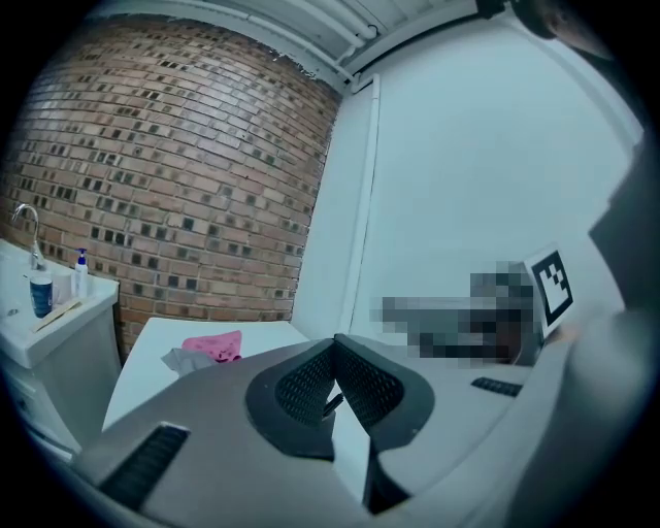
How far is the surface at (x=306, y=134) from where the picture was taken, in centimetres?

77.8

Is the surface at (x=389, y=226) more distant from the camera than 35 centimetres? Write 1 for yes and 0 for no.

1

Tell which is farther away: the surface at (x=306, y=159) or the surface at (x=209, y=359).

surface at (x=306, y=159)

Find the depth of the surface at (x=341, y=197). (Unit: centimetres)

69.7

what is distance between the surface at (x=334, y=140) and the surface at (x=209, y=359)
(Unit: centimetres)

121.9

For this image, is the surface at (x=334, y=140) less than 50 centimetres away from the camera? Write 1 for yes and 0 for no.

0

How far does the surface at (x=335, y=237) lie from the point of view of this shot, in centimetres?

67.9

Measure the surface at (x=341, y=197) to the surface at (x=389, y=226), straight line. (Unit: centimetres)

31.0

